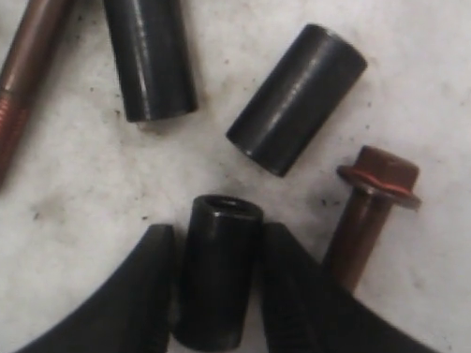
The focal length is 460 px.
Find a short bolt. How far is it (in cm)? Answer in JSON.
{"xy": [369, 206], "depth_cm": 11.1}
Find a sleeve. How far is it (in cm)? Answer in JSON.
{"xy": [215, 290], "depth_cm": 10.7}
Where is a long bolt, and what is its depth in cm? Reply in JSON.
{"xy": [16, 76], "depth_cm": 10.6}
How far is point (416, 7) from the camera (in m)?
0.116
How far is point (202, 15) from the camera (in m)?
0.115
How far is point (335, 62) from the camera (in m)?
0.102
